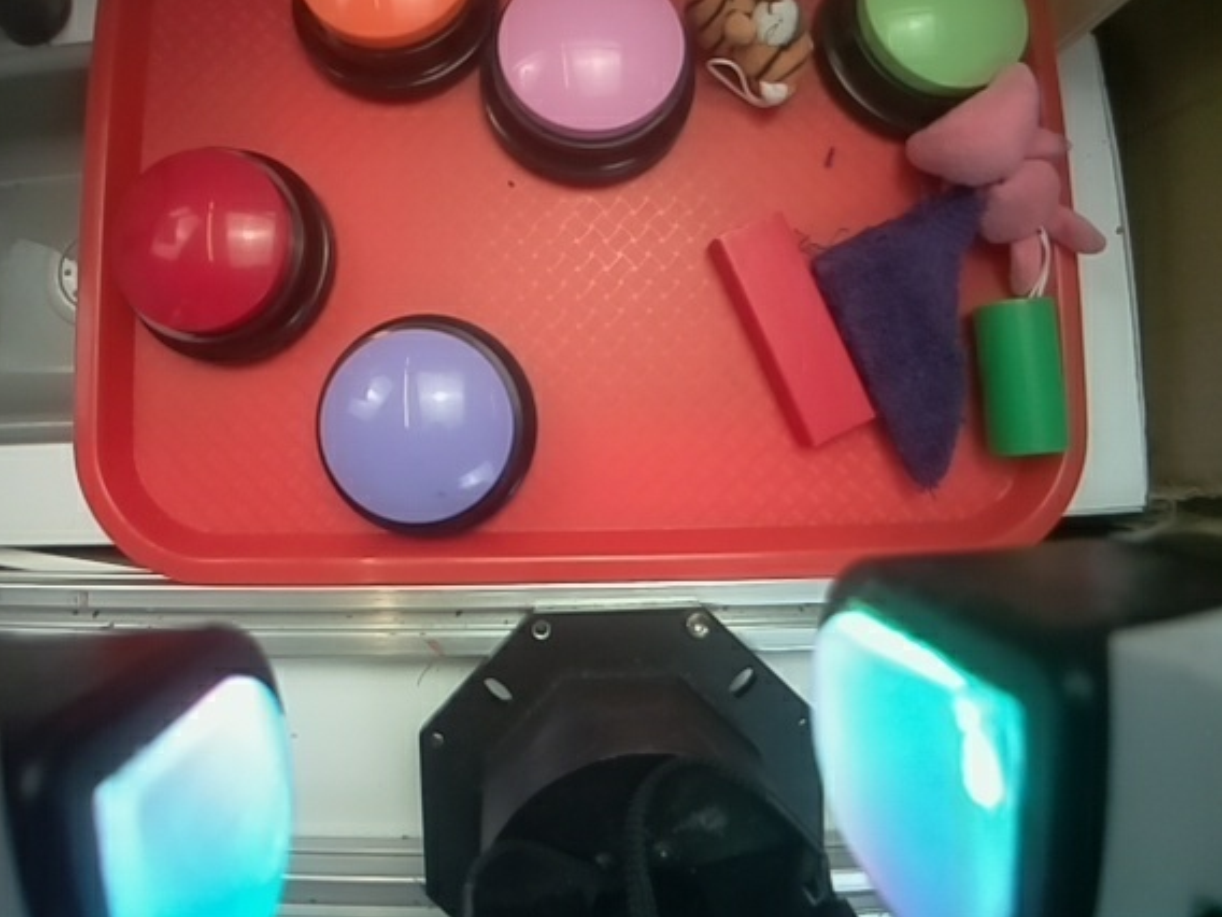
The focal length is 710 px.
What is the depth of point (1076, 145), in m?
0.303
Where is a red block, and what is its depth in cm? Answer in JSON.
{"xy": [792, 328], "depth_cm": 27.4}
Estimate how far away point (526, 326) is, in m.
0.289
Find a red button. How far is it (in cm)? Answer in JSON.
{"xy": [220, 248], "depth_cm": 25.5}
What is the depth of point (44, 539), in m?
0.285
